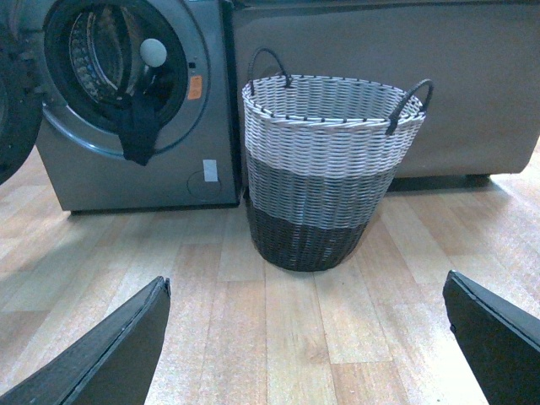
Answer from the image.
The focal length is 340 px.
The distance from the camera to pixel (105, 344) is 7.2 cm.
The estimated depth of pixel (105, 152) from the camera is 97.7 cm.
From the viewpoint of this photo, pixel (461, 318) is 9.1 cm away.
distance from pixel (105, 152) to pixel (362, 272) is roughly 80.3 cm
